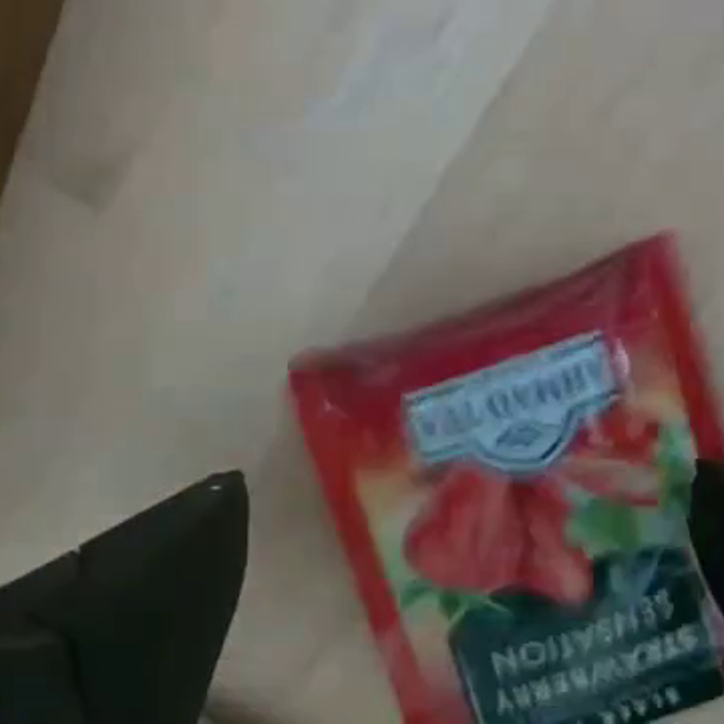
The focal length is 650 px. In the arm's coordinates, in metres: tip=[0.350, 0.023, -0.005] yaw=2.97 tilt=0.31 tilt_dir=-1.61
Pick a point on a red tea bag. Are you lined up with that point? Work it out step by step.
Red tea bag: pixel (509, 425)
Going straight down, the gripper lands at: (465, 480)
Gap right in the picture: about 0.007 m
Gap up in the picture: about 0.009 m
Picture right, in the arm's axes = (cos(yaw), sin(yaw)) = (cos(2.97), sin(2.97)) = (-0.985, 0.171)
Picture up, in the arm's axes = (-sin(yaw), cos(yaw)) = (-0.171, -0.985)
Move = gap right * picture right + gap up * picture up = 0.007 * (-0.985, 0.171) + 0.009 * (-0.171, -0.985) = (-0.008, -0.008) m
Target = tip + move = (0.350, 0.023) + (-0.008, -0.008) = (0.342, 0.015) m
Length of the move = sqrt((-0.008)^2 + (-0.008)^2) = 0.011 m
Lined up (within 0.02 m)? 0.011 < 0.02, so yes
